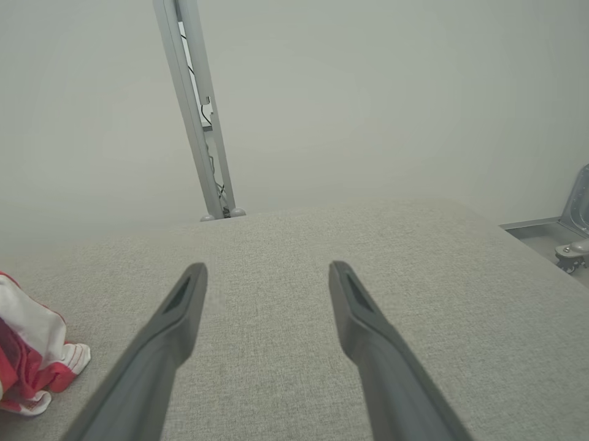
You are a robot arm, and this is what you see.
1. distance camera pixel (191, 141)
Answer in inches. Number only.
26
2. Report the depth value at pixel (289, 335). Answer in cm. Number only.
24
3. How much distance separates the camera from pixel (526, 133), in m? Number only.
0.79
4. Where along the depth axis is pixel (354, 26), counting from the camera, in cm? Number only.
62
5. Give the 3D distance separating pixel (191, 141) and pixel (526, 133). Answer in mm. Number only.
802
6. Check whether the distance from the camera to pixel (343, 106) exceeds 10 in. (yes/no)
yes
